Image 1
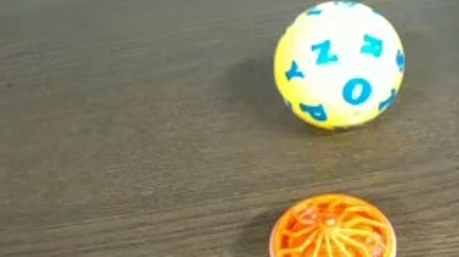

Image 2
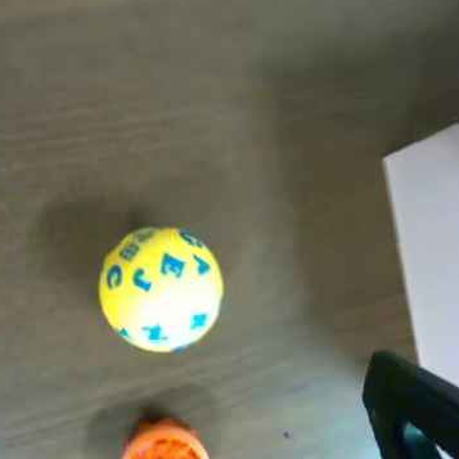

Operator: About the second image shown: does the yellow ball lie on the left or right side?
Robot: left
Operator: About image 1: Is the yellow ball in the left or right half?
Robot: right
